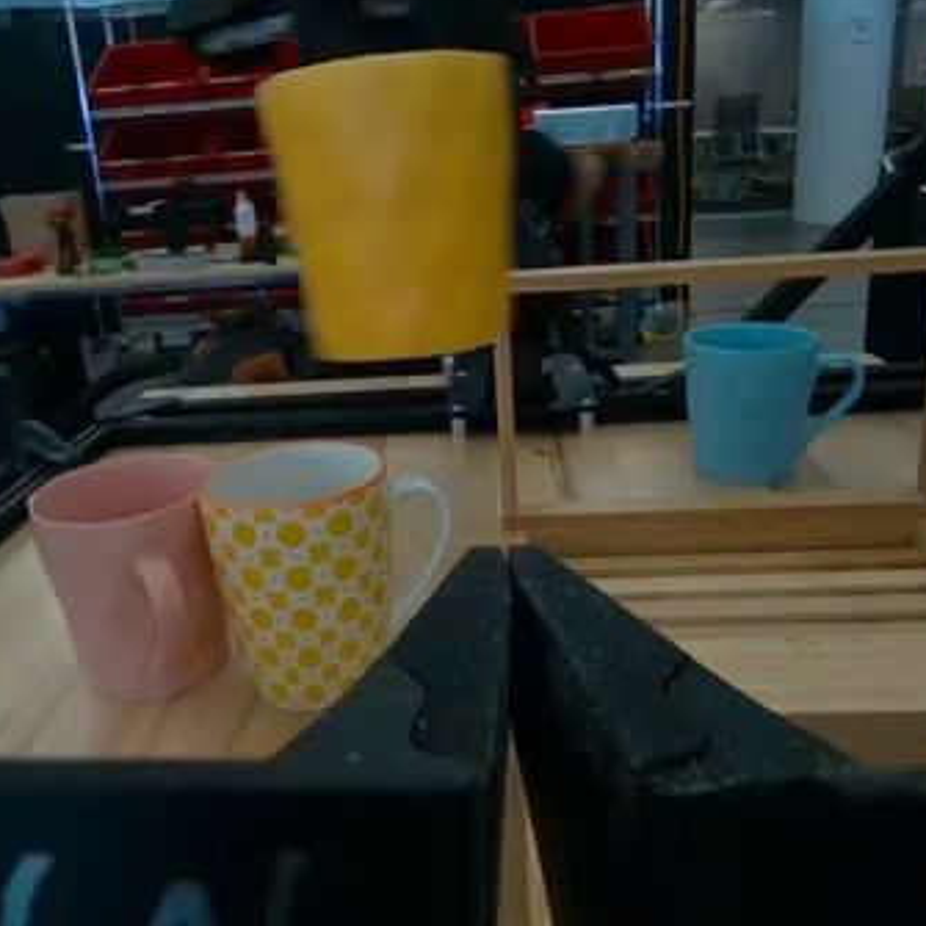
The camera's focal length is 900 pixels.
Quick one: fingertip distance to the pink mug @ (150, 601)? I need it in cm. No need to be exact. 32 centimeters
tool tip to the yellow-patterned mug @ (305, 639), distance please
I need it in cm. No need to be exact. 30 centimeters
